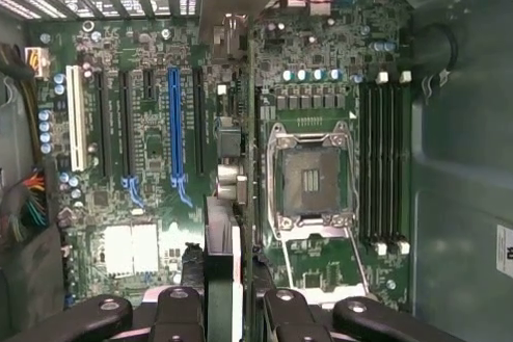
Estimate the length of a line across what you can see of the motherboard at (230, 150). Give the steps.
Actual span ≈ 31.0 cm
Opposite edges: (46, 155), (405, 147)
Span in pixels = sqrt((405 - 46)^2 + (155 - 147)^2) = 359 px
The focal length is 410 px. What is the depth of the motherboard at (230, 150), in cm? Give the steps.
Distance = focal length * actual span / span in pixels = 410 * 31.0 / 359 = 35.4 cm
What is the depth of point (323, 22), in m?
0.349
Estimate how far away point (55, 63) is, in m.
0.341
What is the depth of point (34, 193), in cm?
31.7
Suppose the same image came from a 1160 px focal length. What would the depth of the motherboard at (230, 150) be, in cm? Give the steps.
Distance = focal length * actual span / span in pixels = 1160 * 31.0 / 359 = 100.2 cm
